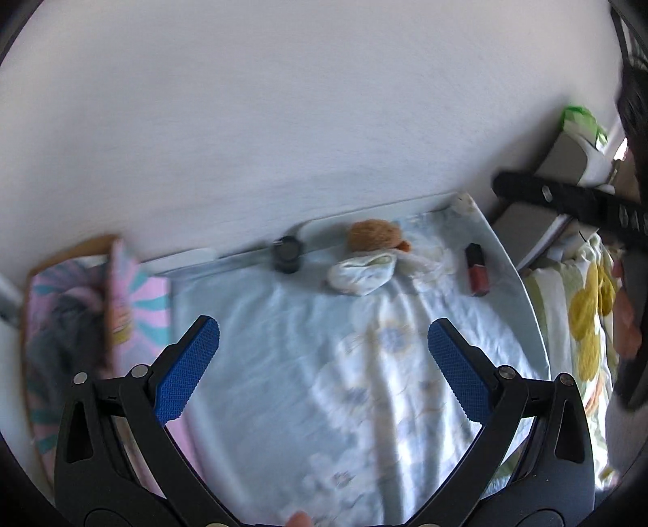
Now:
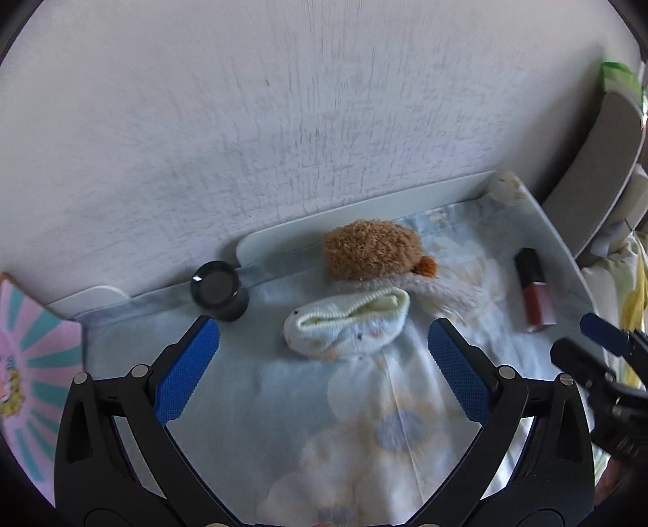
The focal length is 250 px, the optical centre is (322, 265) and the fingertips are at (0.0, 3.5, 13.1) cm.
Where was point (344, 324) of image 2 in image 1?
[362, 269]
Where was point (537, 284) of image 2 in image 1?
[478, 266]
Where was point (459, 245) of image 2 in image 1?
[427, 239]
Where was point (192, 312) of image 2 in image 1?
[264, 268]
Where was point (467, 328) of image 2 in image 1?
[428, 286]
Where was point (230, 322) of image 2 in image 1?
[291, 273]
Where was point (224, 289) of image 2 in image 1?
[293, 252]
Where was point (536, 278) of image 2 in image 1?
[478, 262]
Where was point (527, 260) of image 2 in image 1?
[473, 251]
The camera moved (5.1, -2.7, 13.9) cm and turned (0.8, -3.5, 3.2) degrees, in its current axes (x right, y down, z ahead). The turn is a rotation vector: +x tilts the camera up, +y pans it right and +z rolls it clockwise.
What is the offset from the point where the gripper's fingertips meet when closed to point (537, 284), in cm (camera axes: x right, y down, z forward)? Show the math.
In image 1: (478, 266)
Lens distortion: too large to triangulate
Estimated depth ≈ 17.5 cm
Right of the camera ≈ 20.8 cm
Down from the camera ≈ 1.8 cm
From the fingertips = (right, down, depth) − fingertips = (20.8, 1.8, 17.5) − (0.0, 3.5, 13.1) = (20.8, -1.7, 4.4) cm
Between the fingers? no
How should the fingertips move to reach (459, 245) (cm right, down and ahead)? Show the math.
In image 1: (427, 239)
Lens distortion: too large to triangulate
Estimated depth ≈ 21.8 cm
Right of the camera ≈ 13.4 cm
Down from the camera ≈ -2.0 cm
From the fingertips = (right, down, depth) − fingertips = (13.4, -2.0, 21.8) − (0.0, 3.5, 13.1) = (13.4, -5.5, 8.7) cm
Between the fingers? no
